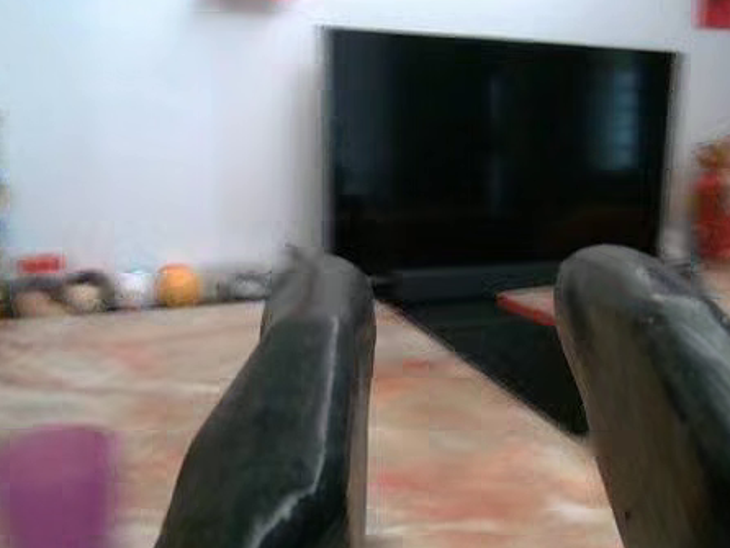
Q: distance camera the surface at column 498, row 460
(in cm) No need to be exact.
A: 52
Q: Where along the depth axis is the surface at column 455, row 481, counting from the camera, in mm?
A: 490
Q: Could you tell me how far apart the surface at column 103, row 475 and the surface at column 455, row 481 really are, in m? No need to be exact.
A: 0.25
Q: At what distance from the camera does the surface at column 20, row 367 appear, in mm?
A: 787
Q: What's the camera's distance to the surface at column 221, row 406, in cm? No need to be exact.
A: 6
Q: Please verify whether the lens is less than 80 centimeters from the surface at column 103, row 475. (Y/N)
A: Y
